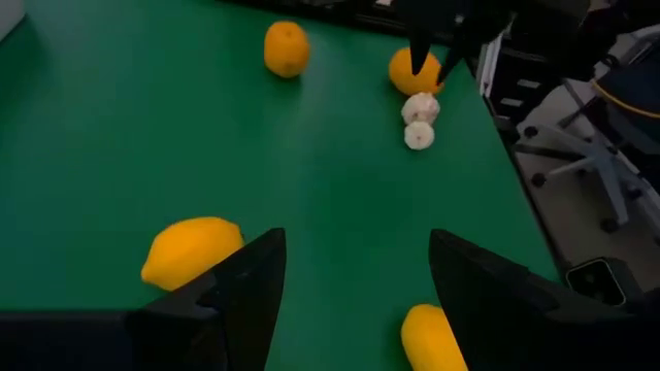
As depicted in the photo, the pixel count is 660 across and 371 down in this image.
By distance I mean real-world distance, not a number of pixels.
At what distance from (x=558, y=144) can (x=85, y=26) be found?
2439 millimetres

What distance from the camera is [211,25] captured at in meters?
0.45

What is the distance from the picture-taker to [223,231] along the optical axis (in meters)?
0.24

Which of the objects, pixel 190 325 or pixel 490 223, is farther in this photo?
pixel 490 223

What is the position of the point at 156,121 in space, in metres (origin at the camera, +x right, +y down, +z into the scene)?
(-0.180, -0.069, 0.339)

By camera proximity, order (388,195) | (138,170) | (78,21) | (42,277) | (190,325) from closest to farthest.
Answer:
(190,325), (42,277), (138,170), (388,195), (78,21)

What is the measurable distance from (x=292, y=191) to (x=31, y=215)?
0.688 feet

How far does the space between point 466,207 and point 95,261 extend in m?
0.35

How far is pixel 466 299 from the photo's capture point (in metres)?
0.08

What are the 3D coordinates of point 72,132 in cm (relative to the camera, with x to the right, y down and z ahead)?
(-24.3, -5.3, 30.9)

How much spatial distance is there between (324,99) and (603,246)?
1914mm

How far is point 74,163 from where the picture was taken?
292mm

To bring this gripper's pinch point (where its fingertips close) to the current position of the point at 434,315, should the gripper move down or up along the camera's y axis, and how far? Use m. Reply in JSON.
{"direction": "down", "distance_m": 0.076}

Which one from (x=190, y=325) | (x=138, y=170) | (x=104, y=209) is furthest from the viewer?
(x=138, y=170)

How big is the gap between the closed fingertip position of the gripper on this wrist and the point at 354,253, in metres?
0.20

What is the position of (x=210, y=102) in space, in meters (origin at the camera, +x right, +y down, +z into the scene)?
(-0.136, -0.096, 0.371)

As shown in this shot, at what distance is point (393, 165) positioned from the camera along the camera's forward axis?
38.1 centimetres

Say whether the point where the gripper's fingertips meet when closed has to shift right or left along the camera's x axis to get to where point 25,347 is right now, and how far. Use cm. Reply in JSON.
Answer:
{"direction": "left", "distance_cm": 4.3}

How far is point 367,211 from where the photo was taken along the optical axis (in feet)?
1.10

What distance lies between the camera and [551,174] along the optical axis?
183.6 centimetres

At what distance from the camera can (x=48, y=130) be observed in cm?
30.4

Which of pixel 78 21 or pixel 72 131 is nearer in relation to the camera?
pixel 72 131

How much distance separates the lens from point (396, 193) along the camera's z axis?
359mm

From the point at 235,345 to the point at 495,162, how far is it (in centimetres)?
43.2

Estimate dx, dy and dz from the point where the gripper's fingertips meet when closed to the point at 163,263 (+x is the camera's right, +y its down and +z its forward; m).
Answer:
(-0.122, 0.030, 0.111)

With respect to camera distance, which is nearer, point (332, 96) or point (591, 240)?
point (332, 96)

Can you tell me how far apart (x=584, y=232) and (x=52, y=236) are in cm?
210.3
